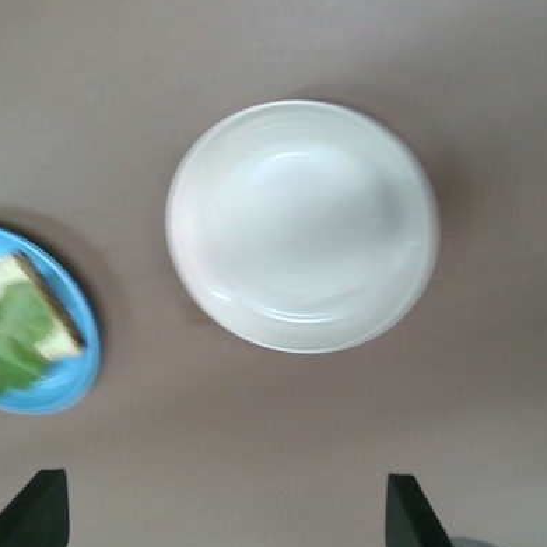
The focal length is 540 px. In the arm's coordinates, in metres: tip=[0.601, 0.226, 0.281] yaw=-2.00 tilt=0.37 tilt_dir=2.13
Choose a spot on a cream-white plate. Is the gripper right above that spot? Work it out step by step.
Cream-white plate: at (302, 216)
Spot straight below the gripper: (324, 217)
Error right in the picture ≈ -0.018 m
Error up in the picture ≈ 0.001 m
Picture right, in the arm's axes = (cos(yaw), sin(yaw)) = (cos(-2.00), sin(-2.00)) = (-0.416, -0.909)
Picture up, in the arm's axes = (-sin(yaw), cos(yaw)) = (0.909, -0.416)
Move = error right × picture right + error up × picture up = -0.018 × (-0.416, -0.909) + 0.001 × (0.909, -0.416) = (0.008, 0.016) m
New position = tip + move = (0.601, 0.226) + (0.008, 0.016) = (0.609, 0.242) m
Distance to move = √(0.008² + 0.016²) = 0.018 m
Lined up (within 0.02 m)? 0.018 < 0.02, so yes
